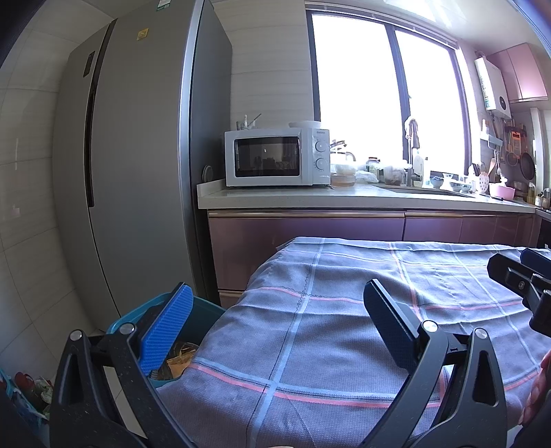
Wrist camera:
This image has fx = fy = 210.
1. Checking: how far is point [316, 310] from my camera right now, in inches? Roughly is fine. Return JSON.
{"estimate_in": 10}
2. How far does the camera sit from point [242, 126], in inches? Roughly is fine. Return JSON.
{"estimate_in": 39}
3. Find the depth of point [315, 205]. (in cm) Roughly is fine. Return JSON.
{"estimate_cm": 68}
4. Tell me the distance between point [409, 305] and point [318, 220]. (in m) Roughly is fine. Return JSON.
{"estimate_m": 0.47}
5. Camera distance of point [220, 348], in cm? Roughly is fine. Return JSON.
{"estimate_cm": 19}
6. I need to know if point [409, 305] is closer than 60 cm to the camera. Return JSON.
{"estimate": true}
